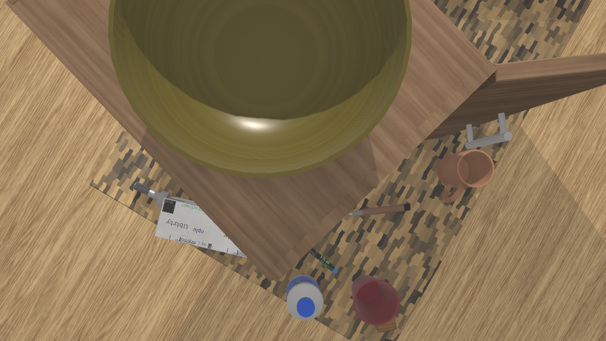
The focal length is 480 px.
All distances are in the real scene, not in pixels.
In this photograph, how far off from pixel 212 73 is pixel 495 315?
1.840 meters

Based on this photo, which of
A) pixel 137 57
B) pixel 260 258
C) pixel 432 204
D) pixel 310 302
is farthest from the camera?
pixel 432 204

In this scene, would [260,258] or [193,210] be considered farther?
[193,210]

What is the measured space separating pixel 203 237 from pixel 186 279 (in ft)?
3.581

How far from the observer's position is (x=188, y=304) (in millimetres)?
1830

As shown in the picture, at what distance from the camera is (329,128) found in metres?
0.333

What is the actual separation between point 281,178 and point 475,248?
5.570ft

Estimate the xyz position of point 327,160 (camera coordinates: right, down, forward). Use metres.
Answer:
(0.015, -0.006, 0.293)

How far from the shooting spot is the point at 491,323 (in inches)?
73.72

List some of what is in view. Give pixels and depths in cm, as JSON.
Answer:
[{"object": "marker", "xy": [382, 210], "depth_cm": 92.0}, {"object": "bottle", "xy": [304, 298], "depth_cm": 80.0}, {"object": "bolt", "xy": [152, 193], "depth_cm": 89.5}, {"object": "mug", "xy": [469, 169], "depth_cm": 93.5}]

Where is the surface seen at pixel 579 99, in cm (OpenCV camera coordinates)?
(110.5, -28.2, 191.9)

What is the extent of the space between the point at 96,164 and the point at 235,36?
65.14 inches

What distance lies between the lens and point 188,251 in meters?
1.837

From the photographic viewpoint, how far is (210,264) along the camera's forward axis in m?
1.839

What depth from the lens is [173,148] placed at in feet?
0.950

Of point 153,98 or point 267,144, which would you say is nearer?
point 153,98

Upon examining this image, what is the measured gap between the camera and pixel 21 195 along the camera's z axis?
1821 mm

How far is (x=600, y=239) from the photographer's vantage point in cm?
190.2
